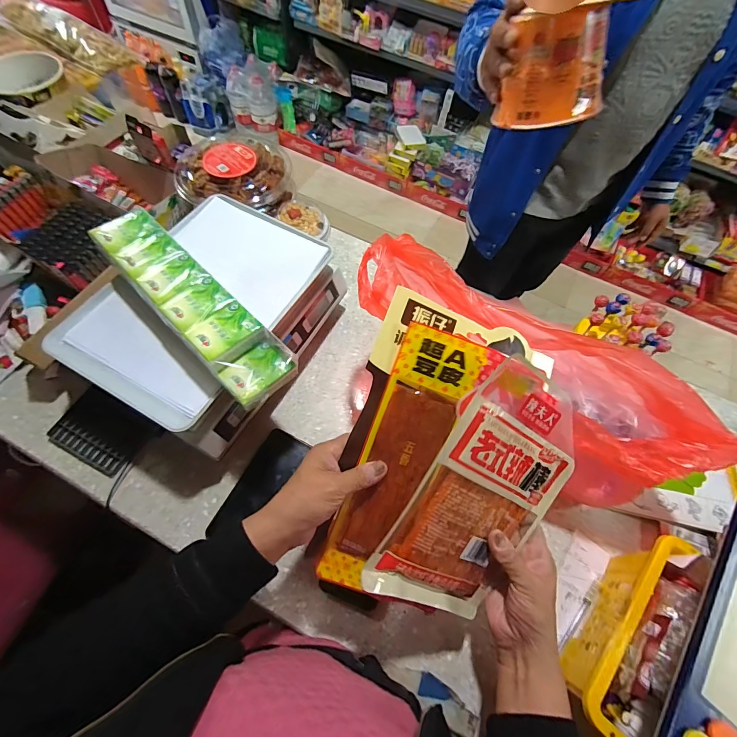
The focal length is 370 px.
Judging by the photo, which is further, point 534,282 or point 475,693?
point 534,282

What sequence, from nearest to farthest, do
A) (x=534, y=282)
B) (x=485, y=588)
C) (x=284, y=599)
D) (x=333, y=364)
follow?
1. (x=485, y=588)
2. (x=284, y=599)
3. (x=333, y=364)
4. (x=534, y=282)

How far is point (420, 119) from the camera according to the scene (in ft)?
7.121

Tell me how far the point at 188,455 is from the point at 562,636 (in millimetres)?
542

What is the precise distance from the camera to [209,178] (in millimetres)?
634

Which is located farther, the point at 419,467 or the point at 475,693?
the point at 475,693

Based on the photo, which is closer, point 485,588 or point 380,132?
point 485,588

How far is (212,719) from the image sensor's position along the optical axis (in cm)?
21.4

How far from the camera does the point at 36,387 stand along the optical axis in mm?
560

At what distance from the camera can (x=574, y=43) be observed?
0.408 metres

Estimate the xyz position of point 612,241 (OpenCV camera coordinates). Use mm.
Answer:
(1361, -704, 2037)

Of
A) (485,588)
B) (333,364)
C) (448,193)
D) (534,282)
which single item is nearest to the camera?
(485,588)

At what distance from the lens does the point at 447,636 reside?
0.444 metres

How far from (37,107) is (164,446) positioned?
2.471ft

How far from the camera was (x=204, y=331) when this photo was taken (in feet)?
1.353

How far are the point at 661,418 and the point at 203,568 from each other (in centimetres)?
51.9

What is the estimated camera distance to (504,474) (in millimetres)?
356

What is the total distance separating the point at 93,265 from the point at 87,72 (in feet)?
2.462

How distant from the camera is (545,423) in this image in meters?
0.360

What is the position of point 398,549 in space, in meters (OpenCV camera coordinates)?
(0.028, 0.169, 0.341)

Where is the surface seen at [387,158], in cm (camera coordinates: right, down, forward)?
(11.3, -122.9, 213.9)

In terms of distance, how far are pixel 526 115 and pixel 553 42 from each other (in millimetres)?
69

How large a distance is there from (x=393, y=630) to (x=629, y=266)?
2317 millimetres
